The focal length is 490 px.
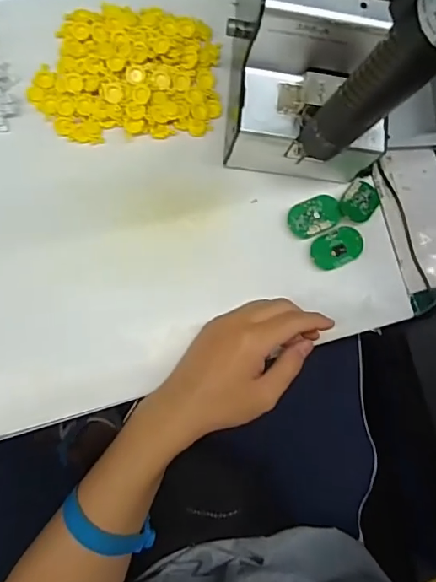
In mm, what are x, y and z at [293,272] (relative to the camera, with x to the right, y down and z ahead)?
(70, -17, 454)

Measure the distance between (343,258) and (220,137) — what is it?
16.2cm

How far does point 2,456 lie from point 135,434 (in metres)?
0.247

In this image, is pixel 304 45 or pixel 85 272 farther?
pixel 85 272

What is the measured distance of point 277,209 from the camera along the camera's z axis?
1.520 ft

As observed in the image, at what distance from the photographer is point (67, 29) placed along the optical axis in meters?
0.453

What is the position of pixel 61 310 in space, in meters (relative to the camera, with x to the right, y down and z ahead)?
(-0.137, 0.017, 0.435)

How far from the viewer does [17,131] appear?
0.438 m

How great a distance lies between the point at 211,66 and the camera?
472 mm

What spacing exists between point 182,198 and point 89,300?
0.125m

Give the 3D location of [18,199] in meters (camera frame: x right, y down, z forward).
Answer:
(-0.175, -0.080, 0.436)

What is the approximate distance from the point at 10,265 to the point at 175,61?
0.779ft

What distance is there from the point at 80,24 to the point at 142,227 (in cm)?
19.2

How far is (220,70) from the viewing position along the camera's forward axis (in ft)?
1.548

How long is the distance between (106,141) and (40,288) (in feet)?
0.479

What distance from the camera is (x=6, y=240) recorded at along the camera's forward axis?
0.433m

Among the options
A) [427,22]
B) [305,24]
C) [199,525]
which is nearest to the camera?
[427,22]

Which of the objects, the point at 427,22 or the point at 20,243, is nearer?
the point at 427,22

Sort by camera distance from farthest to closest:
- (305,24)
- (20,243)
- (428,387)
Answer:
1. (428,387)
2. (20,243)
3. (305,24)

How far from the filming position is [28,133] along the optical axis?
44.1cm

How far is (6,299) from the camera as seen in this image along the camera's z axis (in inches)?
16.76

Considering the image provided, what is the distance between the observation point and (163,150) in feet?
1.500
